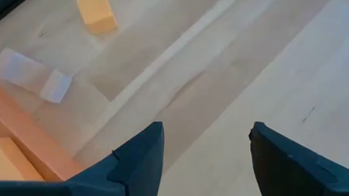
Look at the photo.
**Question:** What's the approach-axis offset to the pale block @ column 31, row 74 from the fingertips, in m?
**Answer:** The pale block @ column 31, row 74: 0.152 meters.

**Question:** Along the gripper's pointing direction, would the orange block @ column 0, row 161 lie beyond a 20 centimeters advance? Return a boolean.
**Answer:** False

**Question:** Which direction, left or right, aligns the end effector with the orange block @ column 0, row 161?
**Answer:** Left, as far as I can tell.

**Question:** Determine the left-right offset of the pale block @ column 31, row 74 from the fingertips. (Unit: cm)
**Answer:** 16.8 centimeters to the left.

